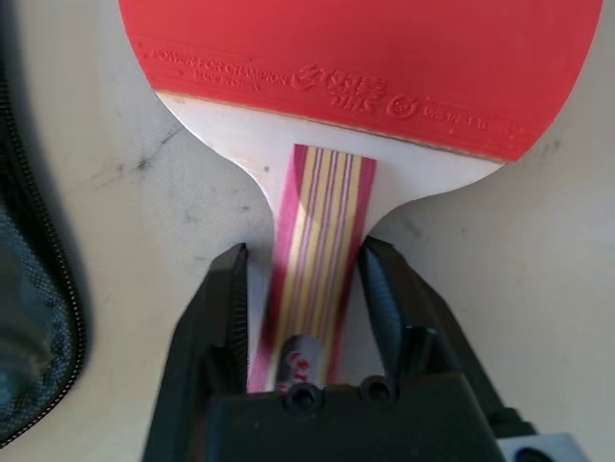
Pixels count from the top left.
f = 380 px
How far into the scene is point (572, 202), counting from the camera (mm)?
Answer:
146 mm
What distance is point (493, 206) from the camera at (mm)?
Answer:
144 mm
Distance of point (603, 378) from the lens (mm)?
Answer:
155 mm
camera to point (396, 264) distance pls
(in mm)
Answer:
107 mm
Tell me how far into the scene point (497, 201) sits, measured from the camera. (in mm)
Answer:
144 mm
Point (392, 85) vs point (429, 218): is the first one farther from the camera?
Answer:
nope
